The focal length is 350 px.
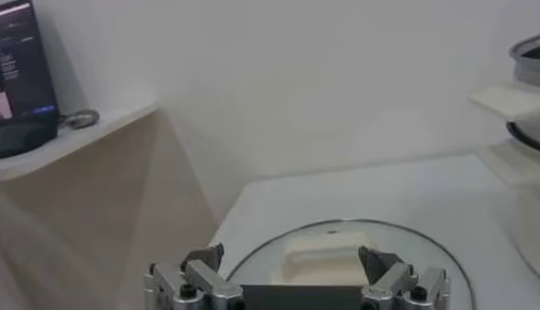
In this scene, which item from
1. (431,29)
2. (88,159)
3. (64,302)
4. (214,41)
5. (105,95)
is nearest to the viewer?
(431,29)

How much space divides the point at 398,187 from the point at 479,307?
0.269 m

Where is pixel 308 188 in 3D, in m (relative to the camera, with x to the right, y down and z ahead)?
(0.074, 0.064, 0.658)

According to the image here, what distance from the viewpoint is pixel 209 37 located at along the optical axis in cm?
68.6

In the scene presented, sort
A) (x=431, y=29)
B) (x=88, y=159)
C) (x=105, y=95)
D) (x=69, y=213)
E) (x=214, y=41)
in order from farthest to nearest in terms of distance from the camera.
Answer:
(x=69, y=213), (x=88, y=159), (x=105, y=95), (x=214, y=41), (x=431, y=29)

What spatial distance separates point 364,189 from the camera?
60.1cm

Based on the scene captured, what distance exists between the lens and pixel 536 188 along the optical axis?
0.938 feet

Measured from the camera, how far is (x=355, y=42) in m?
0.626

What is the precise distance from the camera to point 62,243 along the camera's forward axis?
970mm

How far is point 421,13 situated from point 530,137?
1.180 ft

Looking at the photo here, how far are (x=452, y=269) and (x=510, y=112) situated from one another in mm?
198

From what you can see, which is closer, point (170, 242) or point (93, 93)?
point (93, 93)

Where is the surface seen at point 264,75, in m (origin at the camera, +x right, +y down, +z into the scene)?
(-0.011, -0.153, 0.685)

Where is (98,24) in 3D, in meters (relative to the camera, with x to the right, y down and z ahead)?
(-0.352, -0.266, 0.732)

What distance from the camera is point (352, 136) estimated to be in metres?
0.681

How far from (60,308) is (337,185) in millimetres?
977

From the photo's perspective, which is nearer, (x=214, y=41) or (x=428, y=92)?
(x=428, y=92)

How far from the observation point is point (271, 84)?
687 millimetres

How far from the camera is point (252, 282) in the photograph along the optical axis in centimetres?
43.8

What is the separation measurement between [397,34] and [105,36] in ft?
1.888

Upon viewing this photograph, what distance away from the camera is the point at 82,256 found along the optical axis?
0.969 m

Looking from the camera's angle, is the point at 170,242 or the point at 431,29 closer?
the point at 431,29

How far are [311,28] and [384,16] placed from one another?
12.6 cm
